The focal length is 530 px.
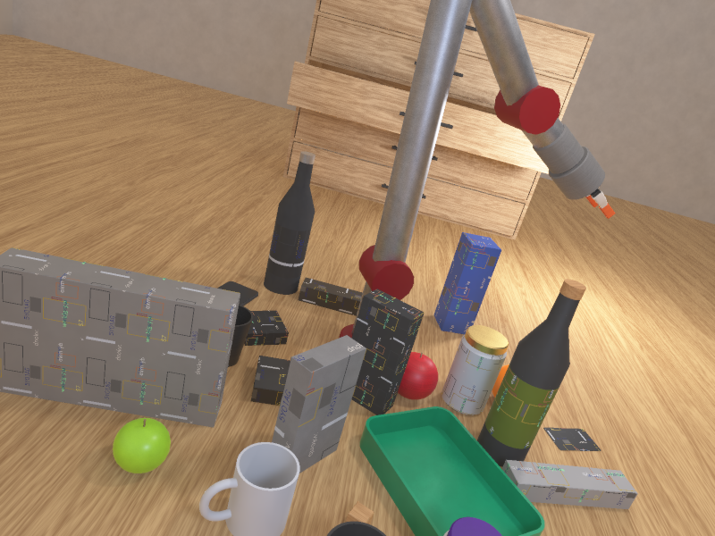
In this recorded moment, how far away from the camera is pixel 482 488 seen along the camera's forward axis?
75.4cm

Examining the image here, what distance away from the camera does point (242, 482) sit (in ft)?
1.861

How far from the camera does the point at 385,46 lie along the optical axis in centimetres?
175.3

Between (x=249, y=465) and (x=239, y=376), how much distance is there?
0.244m

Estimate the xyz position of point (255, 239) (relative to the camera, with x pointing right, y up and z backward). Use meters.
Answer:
(-0.265, 0.073, -1.373)

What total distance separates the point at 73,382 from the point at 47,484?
14.1cm

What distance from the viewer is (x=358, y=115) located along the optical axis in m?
1.627

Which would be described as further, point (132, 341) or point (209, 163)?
point (209, 163)

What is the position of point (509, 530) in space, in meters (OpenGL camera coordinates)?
(0.200, -0.344, -0.697)

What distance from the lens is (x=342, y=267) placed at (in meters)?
1.348

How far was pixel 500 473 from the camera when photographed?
0.743m

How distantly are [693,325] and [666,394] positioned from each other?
55.7 cm

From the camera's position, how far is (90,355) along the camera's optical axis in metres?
0.684

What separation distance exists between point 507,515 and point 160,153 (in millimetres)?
1633

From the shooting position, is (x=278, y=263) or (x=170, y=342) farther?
(x=278, y=263)

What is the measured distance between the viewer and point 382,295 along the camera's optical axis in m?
0.826

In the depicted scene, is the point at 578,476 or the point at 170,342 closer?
the point at 170,342
